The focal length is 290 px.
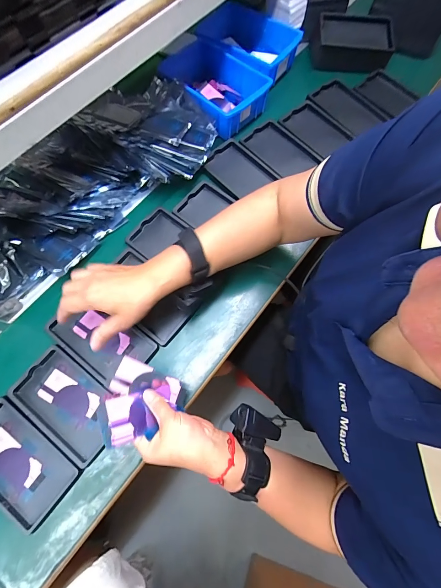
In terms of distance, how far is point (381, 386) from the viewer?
22.7cm

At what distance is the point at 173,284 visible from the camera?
366 mm

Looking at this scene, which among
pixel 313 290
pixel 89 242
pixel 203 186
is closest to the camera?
pixel 313 290

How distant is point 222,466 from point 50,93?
1.581 feet

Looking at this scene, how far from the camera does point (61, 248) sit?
1.576 feet

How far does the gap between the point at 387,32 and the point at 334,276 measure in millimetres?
662

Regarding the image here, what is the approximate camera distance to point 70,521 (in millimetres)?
381

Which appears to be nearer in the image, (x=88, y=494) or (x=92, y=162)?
(x=88, y=494)

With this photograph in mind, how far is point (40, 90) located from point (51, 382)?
38.3 cm

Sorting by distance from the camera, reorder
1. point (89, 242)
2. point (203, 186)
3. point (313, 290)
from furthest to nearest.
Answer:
point (203, 186), point (89, 242), point (313, 290)

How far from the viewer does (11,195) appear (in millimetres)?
484

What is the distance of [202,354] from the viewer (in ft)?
1.505

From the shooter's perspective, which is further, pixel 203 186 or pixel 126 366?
pixel 203 186

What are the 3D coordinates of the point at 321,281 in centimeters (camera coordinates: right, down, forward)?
(11.8, -1.4, 34.3)

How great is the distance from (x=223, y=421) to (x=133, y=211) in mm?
819

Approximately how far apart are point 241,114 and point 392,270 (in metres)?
0.475

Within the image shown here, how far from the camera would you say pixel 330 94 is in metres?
0.643

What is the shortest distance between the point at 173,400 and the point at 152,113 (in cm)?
51.3

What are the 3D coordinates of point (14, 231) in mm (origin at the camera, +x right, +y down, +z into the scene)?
(-339, -102, 475)

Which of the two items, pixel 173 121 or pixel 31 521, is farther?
pixel 173 121

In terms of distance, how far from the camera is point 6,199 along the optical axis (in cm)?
48.5

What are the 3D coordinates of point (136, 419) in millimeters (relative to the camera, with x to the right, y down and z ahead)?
(-103, 154, 355)

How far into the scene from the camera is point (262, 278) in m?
0.495
